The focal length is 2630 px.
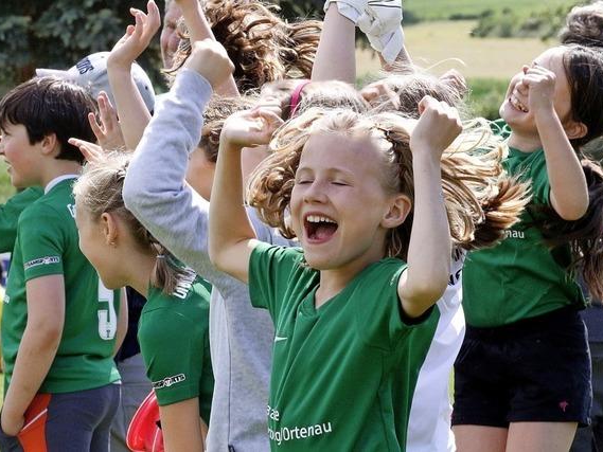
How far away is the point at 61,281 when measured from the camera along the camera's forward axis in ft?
30.6

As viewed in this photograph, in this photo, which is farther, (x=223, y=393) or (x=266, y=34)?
(x=266, y=34)

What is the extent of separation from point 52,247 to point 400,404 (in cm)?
365

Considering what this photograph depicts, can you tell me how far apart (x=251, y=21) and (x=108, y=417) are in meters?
1.67

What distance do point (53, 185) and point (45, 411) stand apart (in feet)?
2.83

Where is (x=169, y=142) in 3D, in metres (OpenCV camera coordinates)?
(-0.33, -0.21, 6.56)

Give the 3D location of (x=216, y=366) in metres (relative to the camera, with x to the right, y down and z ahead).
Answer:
(-0.22, 0.37, 6.82)

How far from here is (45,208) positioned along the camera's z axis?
937 cm

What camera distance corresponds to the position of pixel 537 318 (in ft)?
28.3

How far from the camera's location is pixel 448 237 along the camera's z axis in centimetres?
545

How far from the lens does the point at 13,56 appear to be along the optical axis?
4111cm

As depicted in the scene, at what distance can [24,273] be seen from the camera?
30.7 feet

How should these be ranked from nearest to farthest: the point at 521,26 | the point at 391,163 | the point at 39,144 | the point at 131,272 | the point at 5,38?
the point at 391,163 < the point at 131,272 < the point at 39,144 < the point at 5,38 < the point at 521,26

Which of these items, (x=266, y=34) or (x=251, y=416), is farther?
(x=266, y=34)

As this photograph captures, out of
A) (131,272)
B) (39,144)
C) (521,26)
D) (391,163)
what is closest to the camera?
(391,163)

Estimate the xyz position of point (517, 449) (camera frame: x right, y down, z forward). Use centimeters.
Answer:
(70, 72, 847)

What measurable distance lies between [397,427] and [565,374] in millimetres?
2780

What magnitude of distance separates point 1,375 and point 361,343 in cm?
1682

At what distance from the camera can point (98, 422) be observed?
31.5 ft

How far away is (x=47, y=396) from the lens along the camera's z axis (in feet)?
30.9

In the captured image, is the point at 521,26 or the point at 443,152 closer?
the point at 443,152

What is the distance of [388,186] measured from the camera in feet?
19.5

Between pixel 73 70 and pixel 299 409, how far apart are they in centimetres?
515
